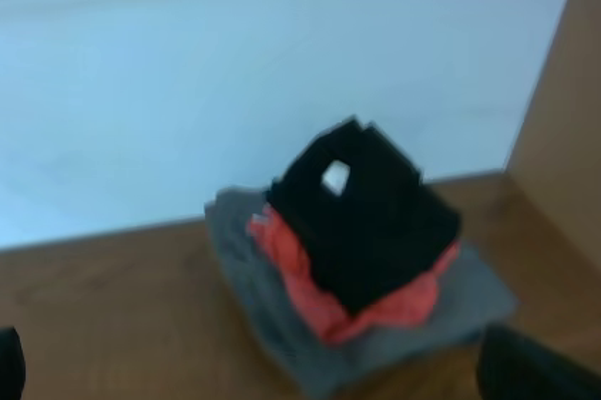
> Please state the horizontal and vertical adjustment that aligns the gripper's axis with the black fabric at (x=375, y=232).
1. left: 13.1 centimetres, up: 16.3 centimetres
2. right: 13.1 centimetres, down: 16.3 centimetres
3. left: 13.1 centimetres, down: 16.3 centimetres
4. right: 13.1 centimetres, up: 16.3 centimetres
2. right: 13.1 centimetres, down: 16.3 centimetres
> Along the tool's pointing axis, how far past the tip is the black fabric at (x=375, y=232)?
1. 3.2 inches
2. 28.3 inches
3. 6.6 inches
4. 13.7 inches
4. 13.7 inches
